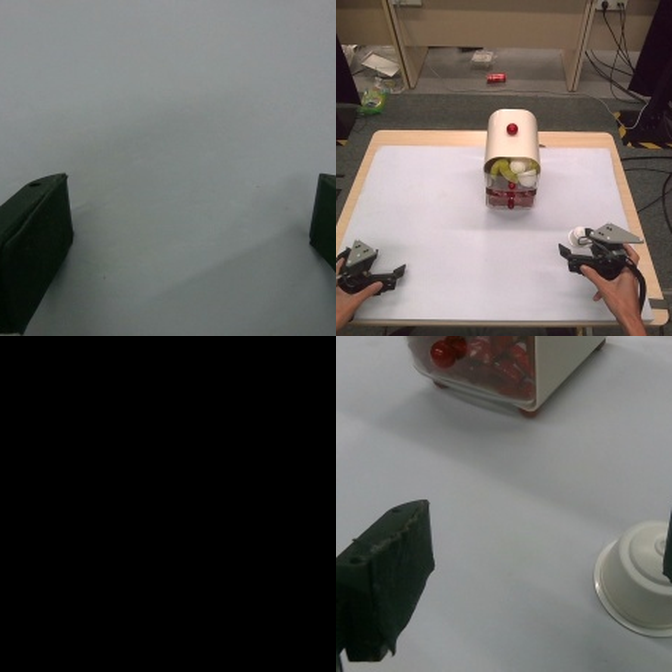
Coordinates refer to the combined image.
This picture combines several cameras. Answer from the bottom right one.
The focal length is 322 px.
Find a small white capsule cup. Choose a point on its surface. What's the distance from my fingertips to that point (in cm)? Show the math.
Where the fingertips would meet: at (543, 513), depth ≈ 11.2 cm
Small white capsule cup: at (641, 587), depth ≈ 13.5 cm
Forward = object depth - fingertip depth = 13.5 - 11.2 = 2.3 cm
Right of the fingertips ≈ 4.3 cm
Down from the fingertips ≈ 3.2 cm
Total distance = √(forward² + right² + down²) = √(2.3² + 4.3² + 3.2²) = 5.8 cm
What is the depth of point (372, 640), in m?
0.065
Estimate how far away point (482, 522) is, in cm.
19.5
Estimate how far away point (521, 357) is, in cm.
20.4
